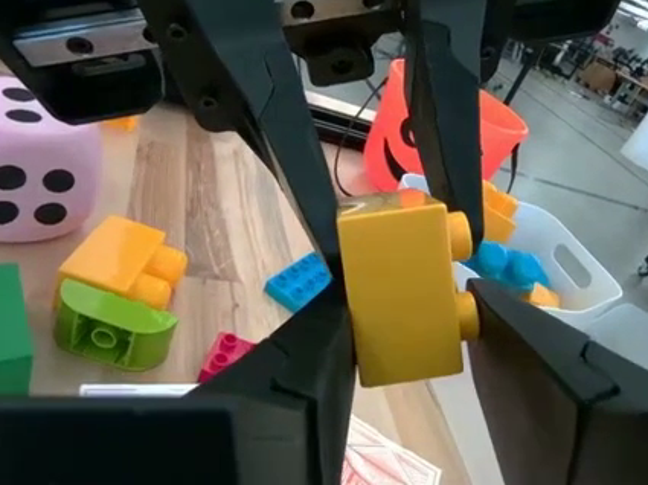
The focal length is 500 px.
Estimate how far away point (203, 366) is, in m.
0.272
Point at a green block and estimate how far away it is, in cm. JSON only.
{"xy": [110, 330], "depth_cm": 26.2}
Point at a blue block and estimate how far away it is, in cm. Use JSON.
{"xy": [293, 287], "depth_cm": 37.1}
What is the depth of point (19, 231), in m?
0.304
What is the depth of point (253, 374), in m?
0.064
